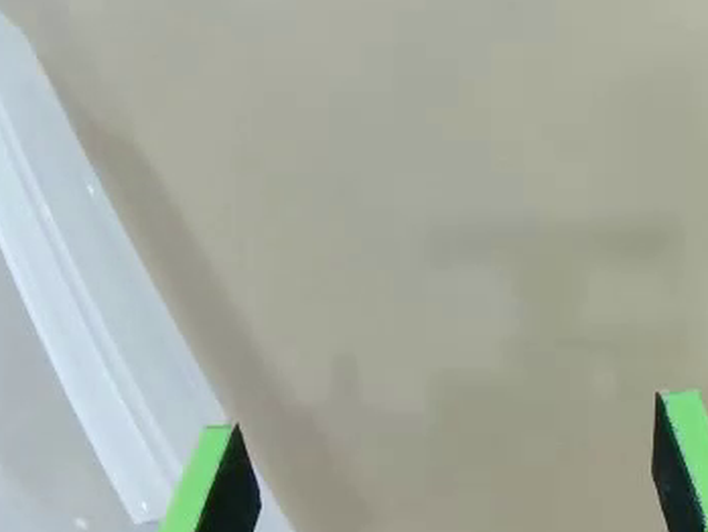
Query: Determine whether pixel (43, 43) or pixel (400, 451) is closer to the camera. Tell me briefly.
Result: That's pixel (400, 451).
Query: Find the depth of pixel (138, 159). Tell me briefly.
Result: 0.281 metres, roughly.
Query: What's the z-distance of pixel (479, 275) from the camera? Tell me briefly.
Result: Pixel (479, 275) sits about 0.245 metres away.
Query: How distant is pixel (285, 175) from pixel (138, 159)? Tell me briefly.
Result: It comes to 0.063 metres.
